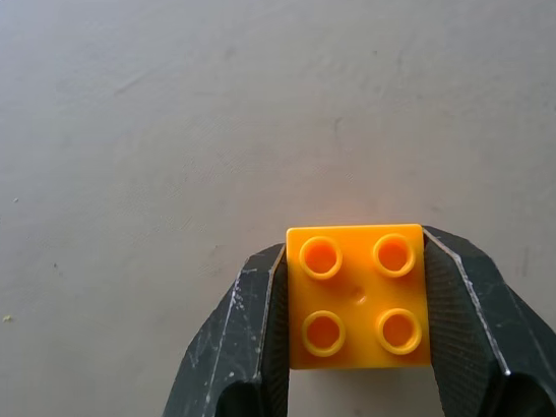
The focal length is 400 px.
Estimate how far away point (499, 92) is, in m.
0.133
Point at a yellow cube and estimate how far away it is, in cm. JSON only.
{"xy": [357, 295], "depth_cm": 9.1}
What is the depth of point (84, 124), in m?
0.135
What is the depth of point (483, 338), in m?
0.063
